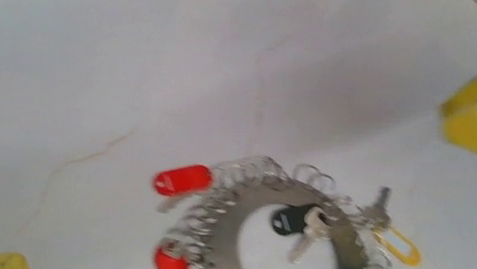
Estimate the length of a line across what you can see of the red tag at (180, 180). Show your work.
Physical size ≈ 4.8 cm
Edges: (153, 186), (210, 175)
Size in pixels = √((210 - 153)² + (186 - 175)²) = 58 px
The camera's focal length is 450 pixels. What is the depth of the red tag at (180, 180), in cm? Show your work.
Distance from the camera = focal length · physical size / size in pixels = 450 · 4.8 / 58 = 37.2 cm
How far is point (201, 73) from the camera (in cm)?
44.6
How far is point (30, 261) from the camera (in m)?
0.294
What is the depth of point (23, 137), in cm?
34.5
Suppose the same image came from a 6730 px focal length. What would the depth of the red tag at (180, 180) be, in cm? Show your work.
Distance from the camera = focal length · physical size / size in pixels = 6730 · 4.8 / 58 = 557.0 cm
